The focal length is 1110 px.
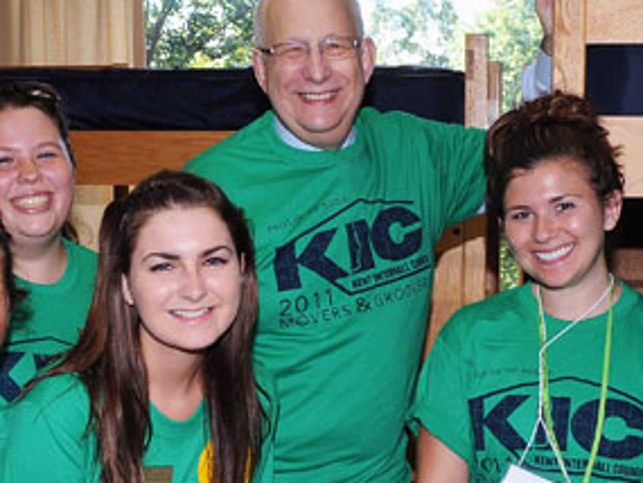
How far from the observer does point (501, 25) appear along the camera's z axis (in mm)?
6699

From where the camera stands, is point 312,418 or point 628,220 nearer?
point 312,418

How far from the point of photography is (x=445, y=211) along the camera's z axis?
2357 millimetres

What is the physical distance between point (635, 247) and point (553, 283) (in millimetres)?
2564

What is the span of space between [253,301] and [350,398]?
29 cm

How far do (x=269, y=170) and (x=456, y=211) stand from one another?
46cm

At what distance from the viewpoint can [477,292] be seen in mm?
3335

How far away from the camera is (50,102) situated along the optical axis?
7.52ft

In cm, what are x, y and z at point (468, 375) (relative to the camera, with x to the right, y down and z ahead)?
(26, 24, 199)

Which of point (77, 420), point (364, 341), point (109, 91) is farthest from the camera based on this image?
point (109, 91)

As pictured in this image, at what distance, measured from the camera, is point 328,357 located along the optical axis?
7.05 feet

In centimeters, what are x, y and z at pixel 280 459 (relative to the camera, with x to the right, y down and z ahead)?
(-8, 42, 215)

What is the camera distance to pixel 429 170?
90.7 inches

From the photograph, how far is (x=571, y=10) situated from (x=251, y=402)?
1028 millimetres

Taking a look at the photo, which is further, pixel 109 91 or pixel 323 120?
pixel 109 91

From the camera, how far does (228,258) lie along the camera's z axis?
192cm

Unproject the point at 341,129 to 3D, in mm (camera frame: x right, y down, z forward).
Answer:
(40, -219, 2168)

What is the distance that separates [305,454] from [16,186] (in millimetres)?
758

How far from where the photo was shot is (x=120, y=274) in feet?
6.38

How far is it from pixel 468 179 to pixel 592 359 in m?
0.61

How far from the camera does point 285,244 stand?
2.15 meters

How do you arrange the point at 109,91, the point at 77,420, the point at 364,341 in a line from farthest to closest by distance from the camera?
the point at 109,91, the point at 364,341, the point at 77,420

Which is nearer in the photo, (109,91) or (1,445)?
(1,445)
